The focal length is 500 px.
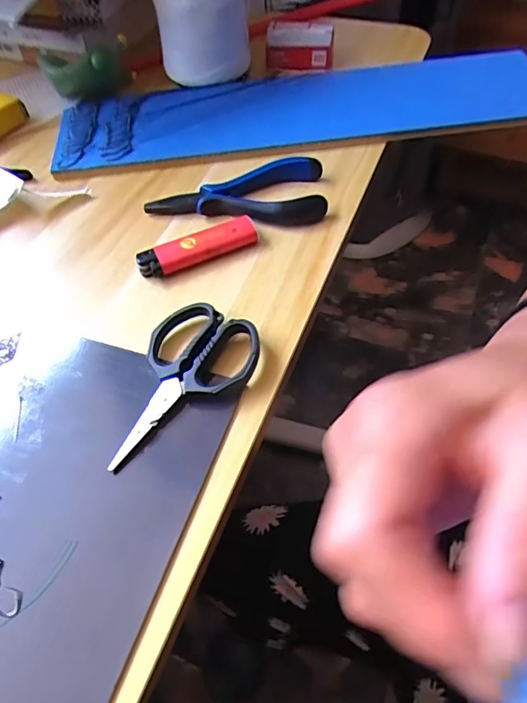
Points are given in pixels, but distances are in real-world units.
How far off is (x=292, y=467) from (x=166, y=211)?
84.1 centimetres

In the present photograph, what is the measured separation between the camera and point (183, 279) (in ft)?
1.013

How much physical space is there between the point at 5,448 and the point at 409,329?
1186mm

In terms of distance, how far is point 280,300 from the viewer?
29.8cm

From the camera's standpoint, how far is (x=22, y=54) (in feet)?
1.603

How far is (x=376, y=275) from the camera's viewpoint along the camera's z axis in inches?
57.31

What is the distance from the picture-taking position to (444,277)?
143.3 centimetres

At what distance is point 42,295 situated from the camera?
308mm

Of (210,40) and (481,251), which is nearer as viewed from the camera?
(210,40)

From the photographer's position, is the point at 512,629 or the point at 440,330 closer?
the point at 512,629

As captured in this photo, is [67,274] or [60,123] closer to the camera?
[67,274]

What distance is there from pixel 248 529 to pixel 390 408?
1.393 feet

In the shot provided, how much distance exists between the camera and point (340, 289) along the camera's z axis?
141.8cm

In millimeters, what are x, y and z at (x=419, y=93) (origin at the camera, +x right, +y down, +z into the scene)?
(156, -259, 498)

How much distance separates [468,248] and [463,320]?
0.946 ft

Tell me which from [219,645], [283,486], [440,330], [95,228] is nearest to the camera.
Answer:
[95,228]

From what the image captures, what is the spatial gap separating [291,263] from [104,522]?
0.604ft

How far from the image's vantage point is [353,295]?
141.1 cm

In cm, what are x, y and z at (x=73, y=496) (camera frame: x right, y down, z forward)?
(-8.9, 6.8, 23.2)

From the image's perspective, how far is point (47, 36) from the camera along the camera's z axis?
1.439ft

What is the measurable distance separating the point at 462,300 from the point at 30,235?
1237mm

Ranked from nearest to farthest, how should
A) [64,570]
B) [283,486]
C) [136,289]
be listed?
[64,570], [136,289], [283,486]

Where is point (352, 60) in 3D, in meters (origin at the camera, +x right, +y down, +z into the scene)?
(0.112, -0.366, 0.623)
